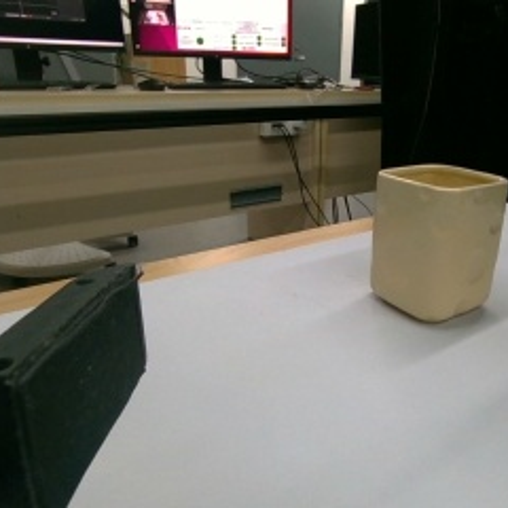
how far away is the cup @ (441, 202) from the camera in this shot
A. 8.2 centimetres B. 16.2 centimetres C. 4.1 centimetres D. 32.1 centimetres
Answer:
D
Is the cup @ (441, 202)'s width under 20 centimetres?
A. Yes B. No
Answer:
A
